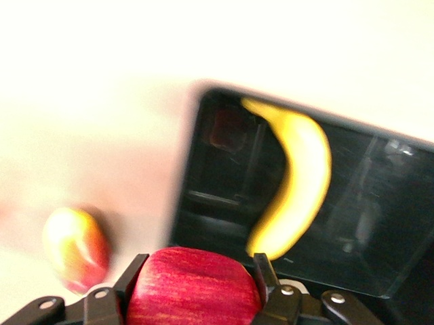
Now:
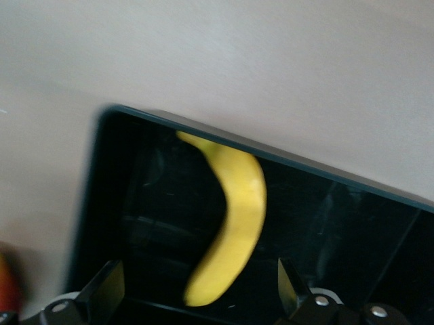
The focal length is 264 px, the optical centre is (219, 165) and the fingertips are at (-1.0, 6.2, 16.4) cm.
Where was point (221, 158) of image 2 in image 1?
[285, 125]
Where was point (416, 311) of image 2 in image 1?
out of view
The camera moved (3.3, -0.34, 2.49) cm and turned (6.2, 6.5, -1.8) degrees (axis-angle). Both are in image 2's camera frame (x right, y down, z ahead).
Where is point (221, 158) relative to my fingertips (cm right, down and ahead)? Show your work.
In image 1: (285, 125)
Lens distortion: small
Without the rotation = (285, 125) rotated by (-6.2, -6.5, 1.8) degrees = (254, 156)
Parallax in x = 254 - 221 = 33 px
Pixels from centre = 254 - 219 = 35 px
Depth = (focal length × move right - pixels from centre × move ahead) / parallax = (264 × 3.3 - 35 × 2.49) / 33 = (871.2 - 87.15) / 33 = 784.05 / 33 = 23.8 cm
Right of the camera = (x - centre x) × depth / focal length = (221 - 219) × 23.8 / 264 = 0.2 cm
Down from the camera = (y - centre y) × depth / focal length = (158 - 165) × 23.8 / 264 = -0.6 cm
Offset = (right, down, depth) - fingertips = (0.2, -0.6, 23.8) - (-1.0, 6.2, 16.4) = (1.2, -6.8, 7.4) cm
Would the fingertips close on that exact spot? no
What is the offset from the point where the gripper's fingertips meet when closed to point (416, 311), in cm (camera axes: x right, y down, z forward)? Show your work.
In image 1: out of view, so can't triangulate
Depth by eye ≈ 27.1 cm
Right of the camera ≈ 20.5 cm
Down from the camera ≈ 15.1 cm
Offset = (right, down, depth) - fingertips = (20.5, 15.1, 27.1) - (-1.0, 6.2, 16.4) = (21.5, 8.9, 10.7) cm
Would the fingertips close on that exact spot? no
